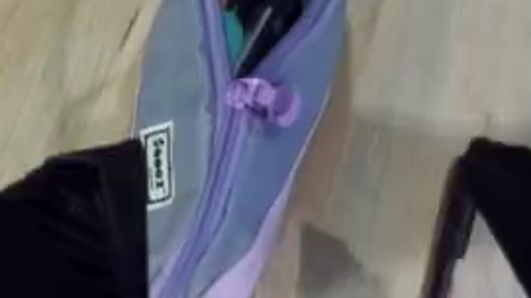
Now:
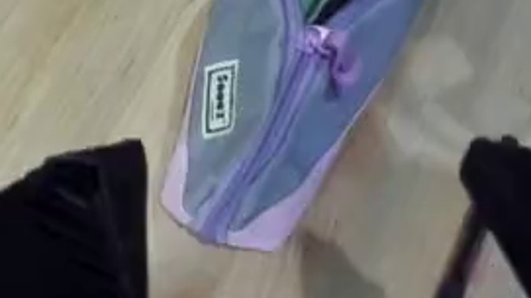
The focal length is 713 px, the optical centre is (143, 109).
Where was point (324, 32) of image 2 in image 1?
[253, 84]
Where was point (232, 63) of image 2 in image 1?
[166, 126]
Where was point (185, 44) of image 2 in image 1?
[120, 98]
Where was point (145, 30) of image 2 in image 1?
[74, 88]
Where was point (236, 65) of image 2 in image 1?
[170, 128]
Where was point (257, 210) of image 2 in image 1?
[212, 278]
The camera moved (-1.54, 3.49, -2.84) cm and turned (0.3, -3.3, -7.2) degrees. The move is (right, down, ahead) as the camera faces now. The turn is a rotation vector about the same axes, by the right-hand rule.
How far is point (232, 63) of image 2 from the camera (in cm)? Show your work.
Match in image 1: (166, 126)
Lens distortion: small
Without the rotation = (166, 126) rotated by (-0.3, 3.3, 7.2) degrees = (205, 135)
Shift in y = 135 - 63 = 72 px
Pixels from centre = 135 - 109 = 26 px
Depth = (focal length * move down - pixels from centre * move ahead) / shift = (713 * 3.49 - 26 * (-2.84)) / 72 = (2488.37 - (-73.84)) / 72 = 2562.21 / 72 = 35.6 cm
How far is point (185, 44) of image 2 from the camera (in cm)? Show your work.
Match in image 1: (120, 98)
Lens distortion: small
Without the rotation = (120, 98) rotated by (-0.3, 3.3, 7.2) degrees = (162, 102)
Shift in y = 102 - 44 = 58 px
Pixels from centre = 102 - 109 = -7 px
Depth = (focal length * move down - pixels from centre * move ahead) / shift = (713 * 3.49 - (-7) * (-2.84)) / 58 = (2488.37 - 19.88) / 58 = 2468.49 / 58 = 42.6 cm
